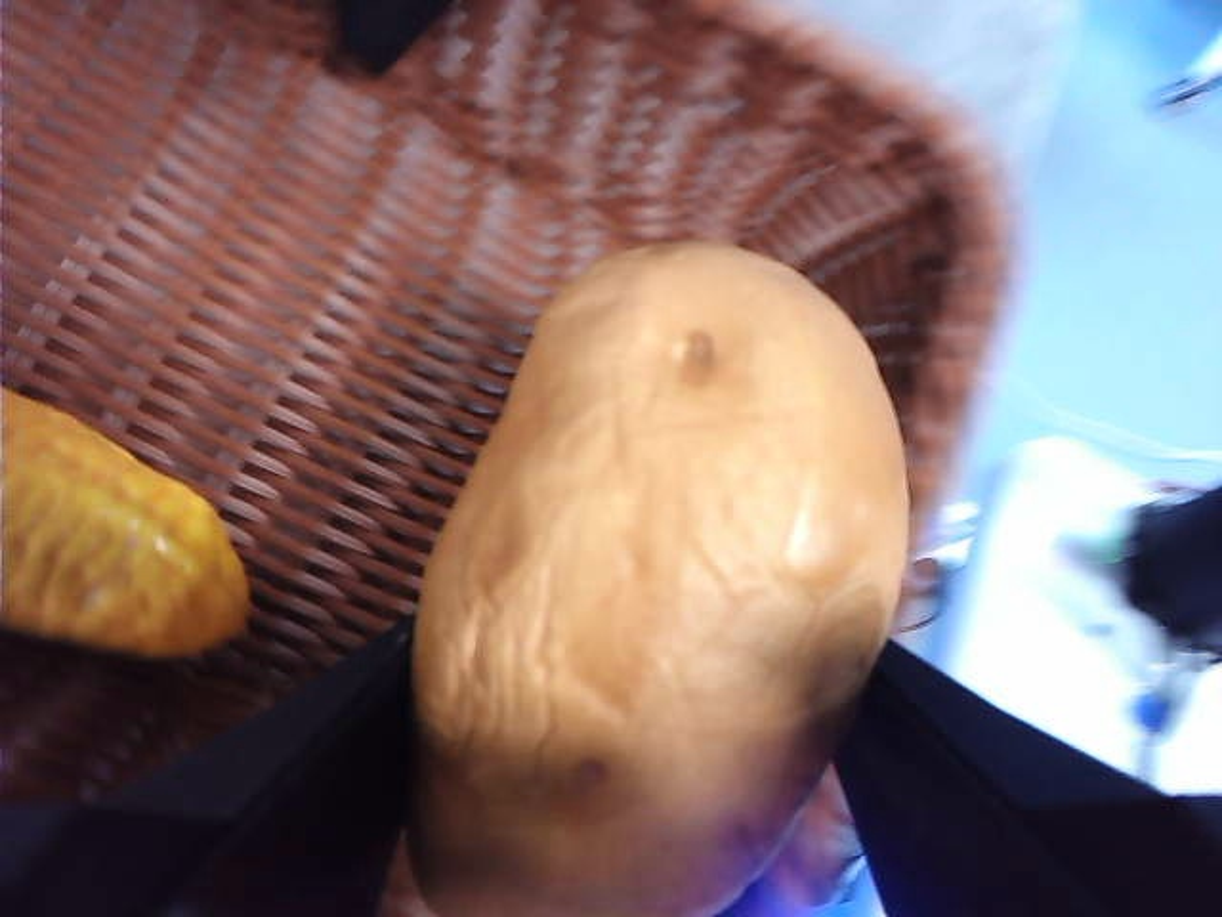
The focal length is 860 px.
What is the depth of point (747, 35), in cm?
19.7
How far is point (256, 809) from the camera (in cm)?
7.7
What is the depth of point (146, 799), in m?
0.076
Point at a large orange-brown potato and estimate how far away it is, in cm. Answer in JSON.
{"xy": [669, 574], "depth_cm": 8.3}
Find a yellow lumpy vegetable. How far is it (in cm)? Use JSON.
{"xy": [105, 554], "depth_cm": 19.3}
